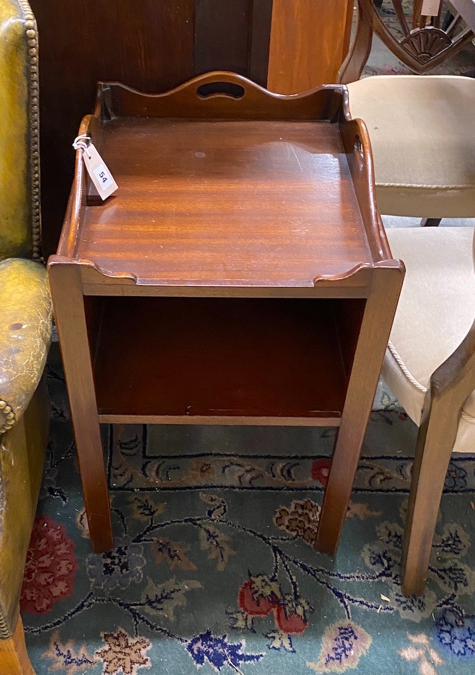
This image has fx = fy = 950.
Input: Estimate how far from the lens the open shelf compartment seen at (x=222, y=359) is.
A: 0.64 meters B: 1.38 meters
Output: B
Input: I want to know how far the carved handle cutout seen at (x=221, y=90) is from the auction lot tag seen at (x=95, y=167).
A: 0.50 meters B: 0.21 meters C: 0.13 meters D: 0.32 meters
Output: D
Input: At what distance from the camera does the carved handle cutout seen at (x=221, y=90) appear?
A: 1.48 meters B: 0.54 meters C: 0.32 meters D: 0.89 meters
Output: A
